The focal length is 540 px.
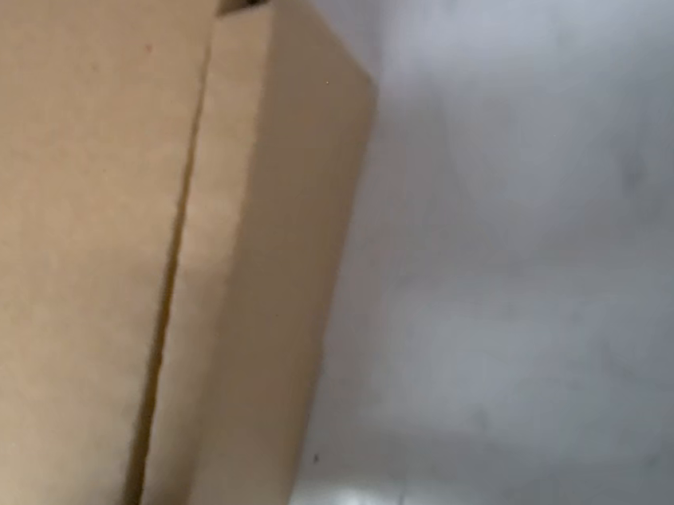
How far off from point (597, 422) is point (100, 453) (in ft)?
0.282

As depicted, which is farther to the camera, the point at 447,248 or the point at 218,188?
the point at 447,248

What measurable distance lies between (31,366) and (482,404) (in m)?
0.084

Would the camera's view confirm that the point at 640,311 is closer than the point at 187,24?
No

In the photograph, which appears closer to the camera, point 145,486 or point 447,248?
point 145,486

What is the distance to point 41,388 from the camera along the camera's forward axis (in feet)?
0.267

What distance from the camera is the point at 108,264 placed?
7.8 cm

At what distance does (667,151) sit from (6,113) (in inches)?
4.29

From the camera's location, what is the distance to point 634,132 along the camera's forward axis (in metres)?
0.102

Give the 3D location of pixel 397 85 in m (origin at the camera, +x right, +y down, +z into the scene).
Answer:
(0.010, -0.030, 0.114)

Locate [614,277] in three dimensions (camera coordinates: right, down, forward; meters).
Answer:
(0.045, 0.005, 0.103)

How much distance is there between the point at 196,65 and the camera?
0.075 m

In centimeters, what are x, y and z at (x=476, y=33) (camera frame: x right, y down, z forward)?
(2.3, -3.6, 10.9)

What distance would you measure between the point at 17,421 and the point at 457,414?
0.084 meters

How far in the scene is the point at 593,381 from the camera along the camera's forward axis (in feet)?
0.342

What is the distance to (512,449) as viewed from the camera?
0.356 ft

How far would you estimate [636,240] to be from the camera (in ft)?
0.335

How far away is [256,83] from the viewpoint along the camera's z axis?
2.89 inches

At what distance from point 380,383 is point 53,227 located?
7.2cm

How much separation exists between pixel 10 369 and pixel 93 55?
5.1cm

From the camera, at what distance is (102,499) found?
77 millimetres
